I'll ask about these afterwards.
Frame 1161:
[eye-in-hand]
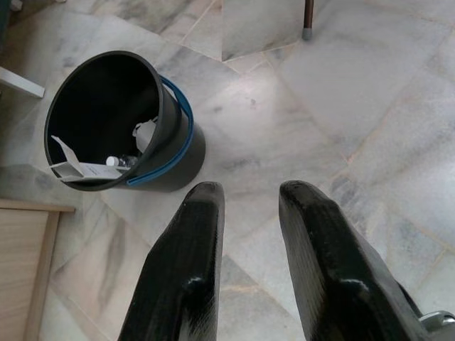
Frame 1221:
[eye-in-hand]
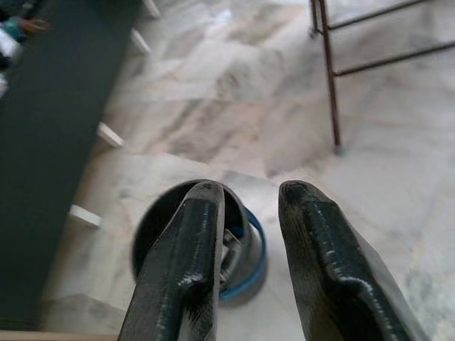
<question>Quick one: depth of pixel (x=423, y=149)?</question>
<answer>33.0 in</answer>
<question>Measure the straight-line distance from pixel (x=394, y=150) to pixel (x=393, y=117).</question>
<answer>5.0 in</answer>
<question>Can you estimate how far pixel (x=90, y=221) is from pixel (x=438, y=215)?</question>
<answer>45.9 in</answer>
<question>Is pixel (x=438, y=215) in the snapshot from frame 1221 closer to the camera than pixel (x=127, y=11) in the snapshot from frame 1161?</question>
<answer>yes</answer>
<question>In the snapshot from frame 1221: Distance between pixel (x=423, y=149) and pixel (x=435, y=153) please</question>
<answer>1.2 in</answer>
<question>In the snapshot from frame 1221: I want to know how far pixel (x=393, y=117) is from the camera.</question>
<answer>36.0 in</answer>
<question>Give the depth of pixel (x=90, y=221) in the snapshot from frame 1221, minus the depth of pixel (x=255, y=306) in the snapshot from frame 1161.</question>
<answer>17.4 in</answer>
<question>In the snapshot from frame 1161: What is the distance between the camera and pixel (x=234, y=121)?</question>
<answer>31.9 in</answer>
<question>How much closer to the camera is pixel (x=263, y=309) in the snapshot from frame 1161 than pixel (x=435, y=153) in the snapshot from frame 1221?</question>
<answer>5.4 in</answer>
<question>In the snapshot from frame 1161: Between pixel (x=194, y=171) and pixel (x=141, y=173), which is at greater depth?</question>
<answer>pixel (x=194, y=171)</answer>
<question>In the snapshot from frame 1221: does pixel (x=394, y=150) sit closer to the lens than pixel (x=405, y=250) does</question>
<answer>no</answer>
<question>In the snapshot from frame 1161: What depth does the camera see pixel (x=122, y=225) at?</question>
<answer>33.9 in</answer>
